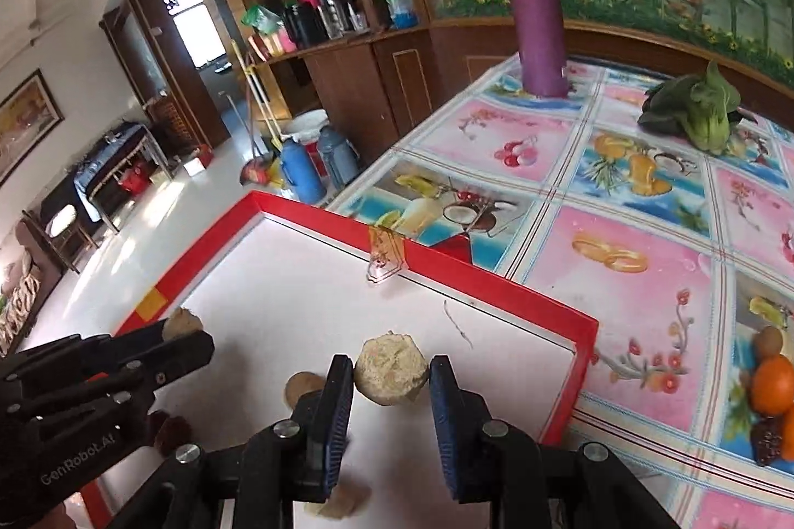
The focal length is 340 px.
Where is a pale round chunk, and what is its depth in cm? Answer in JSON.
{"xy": [391, 370], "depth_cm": 11.5}
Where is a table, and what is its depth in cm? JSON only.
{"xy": [640, 247], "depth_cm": 17.8}
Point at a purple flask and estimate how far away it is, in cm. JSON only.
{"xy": [536, 17], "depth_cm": 27.5}
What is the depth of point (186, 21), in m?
3.031
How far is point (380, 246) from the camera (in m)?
0.184
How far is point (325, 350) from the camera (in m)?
0.181
